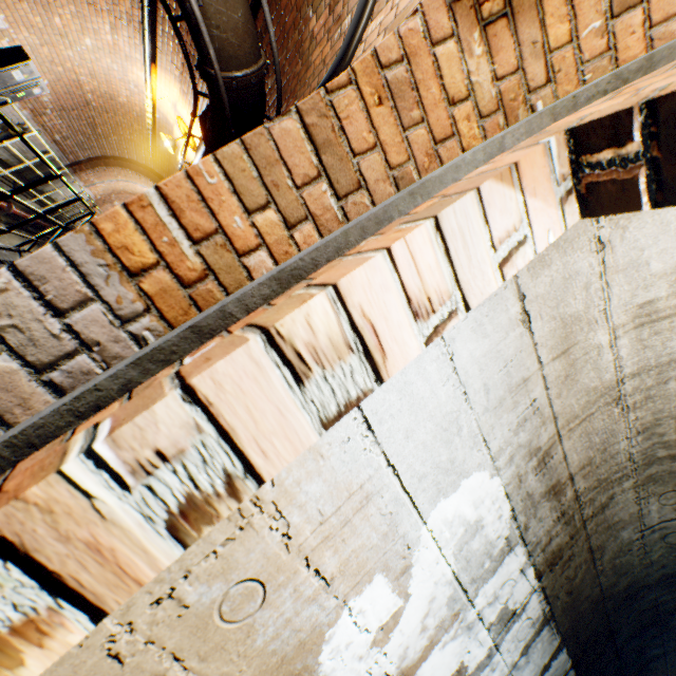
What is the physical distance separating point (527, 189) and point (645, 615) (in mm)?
2898

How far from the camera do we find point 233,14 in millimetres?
2311

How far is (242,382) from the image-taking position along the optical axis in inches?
16.7

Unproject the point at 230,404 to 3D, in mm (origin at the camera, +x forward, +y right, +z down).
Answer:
(421, -134, 82)

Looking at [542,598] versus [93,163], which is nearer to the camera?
[542,598]

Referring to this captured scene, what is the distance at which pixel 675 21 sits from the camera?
964 millimetres

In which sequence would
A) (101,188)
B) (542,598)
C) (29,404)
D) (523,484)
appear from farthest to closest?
(101,188) → (542,598) → (523,484) → (29,404)

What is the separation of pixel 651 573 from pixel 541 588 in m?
0.95

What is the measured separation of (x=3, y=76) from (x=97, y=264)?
9178 mm

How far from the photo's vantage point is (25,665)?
36cm

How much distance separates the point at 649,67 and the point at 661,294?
2.38ft

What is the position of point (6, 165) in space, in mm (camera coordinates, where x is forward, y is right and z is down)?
(9453, -9261, -4830)

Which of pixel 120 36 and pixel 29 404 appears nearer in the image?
pixel 29 404

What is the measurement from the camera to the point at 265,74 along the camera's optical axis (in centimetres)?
264

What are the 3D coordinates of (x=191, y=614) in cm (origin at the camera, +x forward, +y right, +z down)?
(77, -33, 63)

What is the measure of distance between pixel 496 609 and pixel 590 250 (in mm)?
1440

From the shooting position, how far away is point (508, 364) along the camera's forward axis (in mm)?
1154

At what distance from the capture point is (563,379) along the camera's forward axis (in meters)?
1.29

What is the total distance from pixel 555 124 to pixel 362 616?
1525 mm

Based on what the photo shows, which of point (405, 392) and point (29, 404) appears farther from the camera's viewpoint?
point (405, 392)

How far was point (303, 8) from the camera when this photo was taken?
295 centimetres

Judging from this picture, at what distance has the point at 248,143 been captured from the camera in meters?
0.77

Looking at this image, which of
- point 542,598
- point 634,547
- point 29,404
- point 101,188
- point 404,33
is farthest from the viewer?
point 101,188
